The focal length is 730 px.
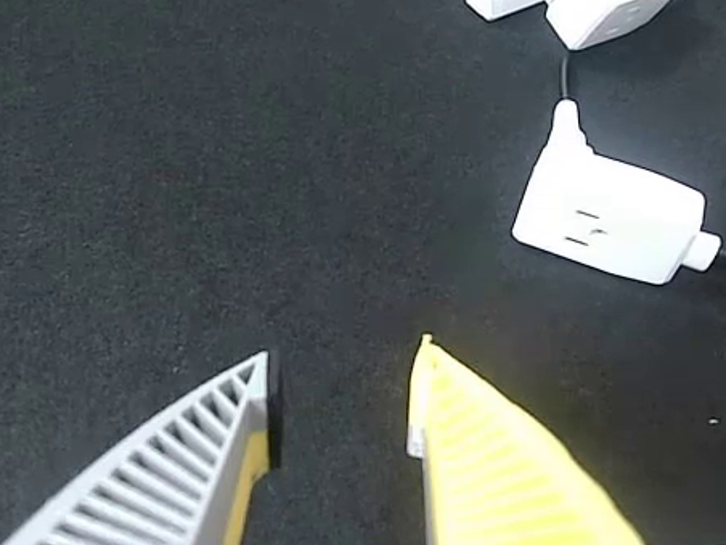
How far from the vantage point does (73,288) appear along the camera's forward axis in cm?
23.8

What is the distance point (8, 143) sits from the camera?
10.90 inches

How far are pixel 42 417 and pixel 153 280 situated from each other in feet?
0.177

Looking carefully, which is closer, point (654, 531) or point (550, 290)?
point (654, 531)

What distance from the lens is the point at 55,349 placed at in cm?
22.5

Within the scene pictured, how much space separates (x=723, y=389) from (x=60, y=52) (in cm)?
28.1

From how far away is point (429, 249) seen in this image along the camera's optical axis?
0.793 feet

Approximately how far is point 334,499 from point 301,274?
0.239ft

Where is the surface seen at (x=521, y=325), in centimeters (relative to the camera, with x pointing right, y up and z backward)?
(4.8, -1.6, -22.5)

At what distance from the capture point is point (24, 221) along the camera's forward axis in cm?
25.4

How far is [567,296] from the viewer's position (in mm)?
231

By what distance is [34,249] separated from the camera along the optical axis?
24.7 cm

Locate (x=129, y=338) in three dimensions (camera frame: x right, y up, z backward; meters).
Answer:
(-0.073, -0.021, -0.226)

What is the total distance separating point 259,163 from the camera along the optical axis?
0.872ft

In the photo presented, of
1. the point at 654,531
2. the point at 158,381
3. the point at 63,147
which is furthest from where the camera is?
the point at 63,147

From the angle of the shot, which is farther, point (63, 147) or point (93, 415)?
point (63, 147)

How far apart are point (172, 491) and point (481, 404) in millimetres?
49

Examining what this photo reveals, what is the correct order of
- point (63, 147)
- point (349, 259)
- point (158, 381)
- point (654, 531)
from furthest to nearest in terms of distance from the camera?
point (63, 147)
point (349, 259)
point (158, 381)
point (654, 531)

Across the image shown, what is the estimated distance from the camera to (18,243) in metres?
0.249

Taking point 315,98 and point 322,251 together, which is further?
point 315,98

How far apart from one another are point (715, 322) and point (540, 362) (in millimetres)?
54

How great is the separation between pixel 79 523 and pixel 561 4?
0.848 feet

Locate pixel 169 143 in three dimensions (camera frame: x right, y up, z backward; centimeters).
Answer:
(-7.4, 4.9, -27.3)
